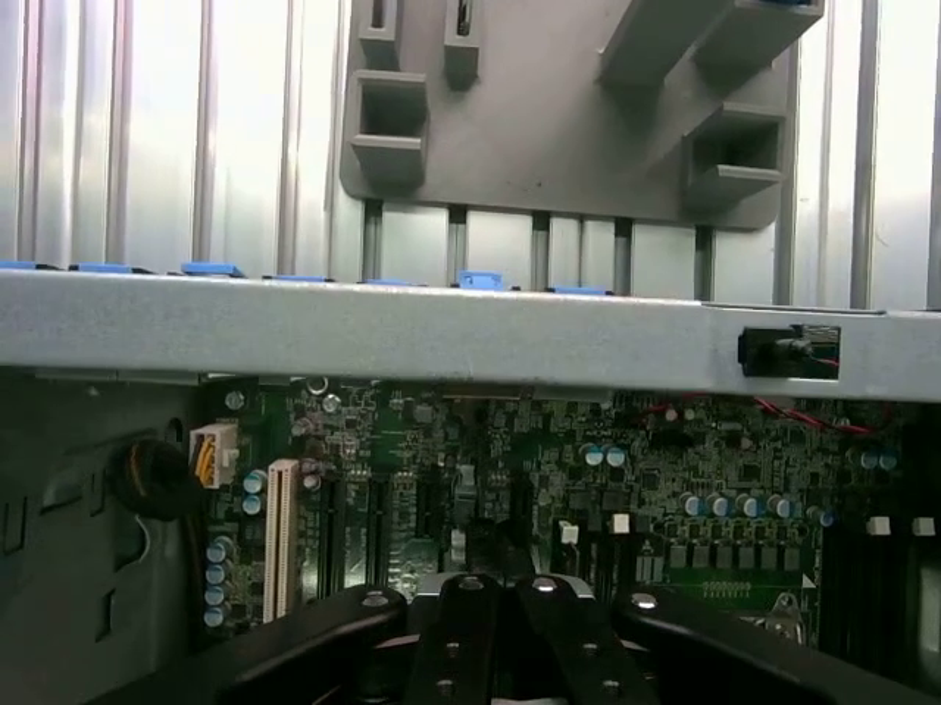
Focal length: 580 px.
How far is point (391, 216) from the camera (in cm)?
27.2
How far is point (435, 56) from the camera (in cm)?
26.7
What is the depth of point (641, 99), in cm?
27.3
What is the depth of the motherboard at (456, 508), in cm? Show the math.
Actual size ≈ 29.0 cm
Edge pixels: (211, 505), (866, 515)
Size in the image = sqrt((866 - 211)^2 + (515 - 505)^2) = 655 px
Distance from the camera = focal length * actual size / size in the image = 580 * 29.0 / 655 = 25.7 cm
